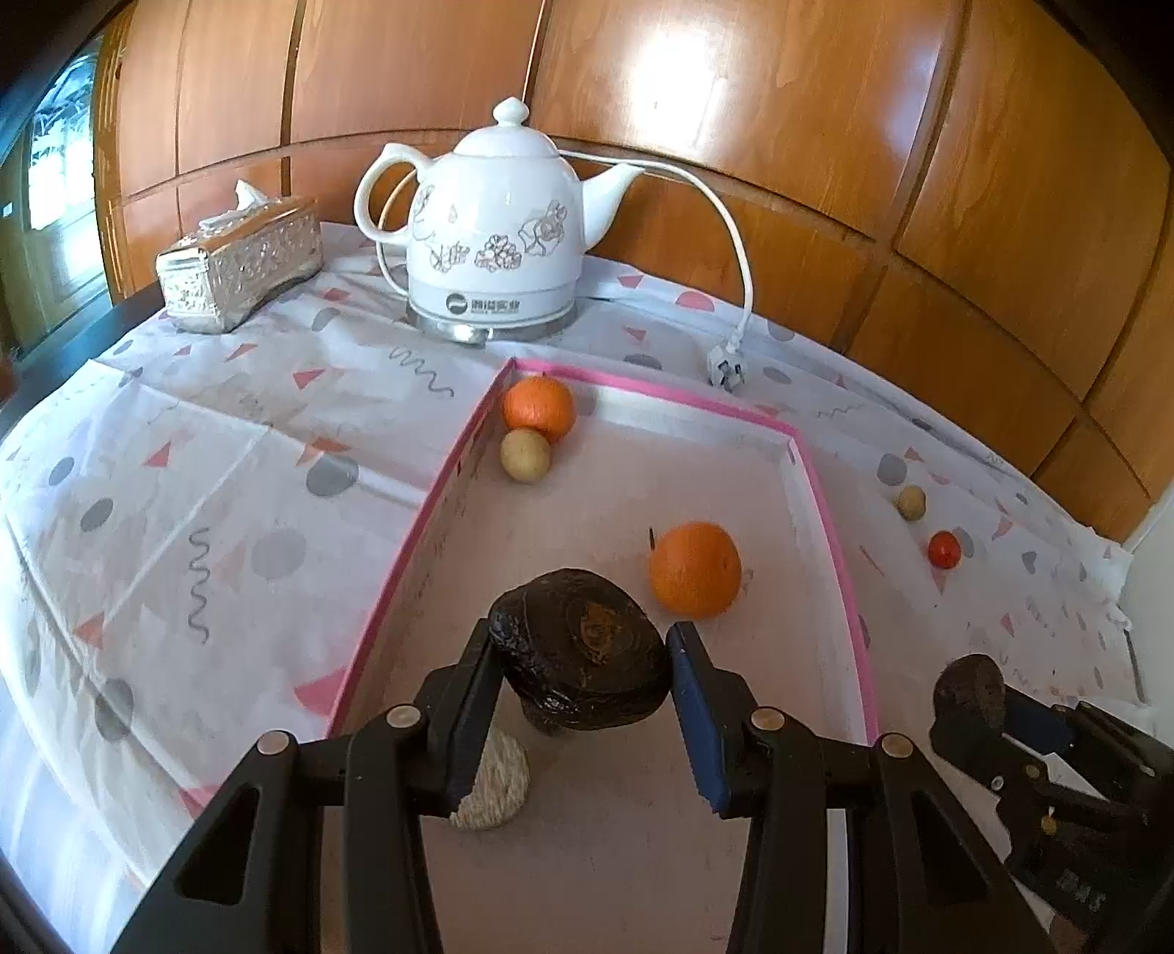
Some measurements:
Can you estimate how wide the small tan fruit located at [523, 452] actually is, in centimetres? About 2.4 cm.
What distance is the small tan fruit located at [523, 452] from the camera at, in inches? Its depth is about 8.3 in.
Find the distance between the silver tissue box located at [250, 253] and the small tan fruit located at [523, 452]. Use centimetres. ~36.7 cm
